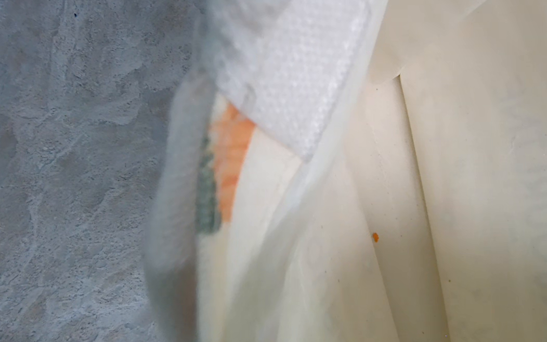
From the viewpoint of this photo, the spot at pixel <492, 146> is 19.8 cm away.
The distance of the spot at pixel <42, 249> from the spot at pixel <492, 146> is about 33.2 cm.
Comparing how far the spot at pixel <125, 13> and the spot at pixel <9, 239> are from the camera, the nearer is the spot at pixel <9, 239>.
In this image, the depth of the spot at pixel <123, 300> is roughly 29.6 cm.
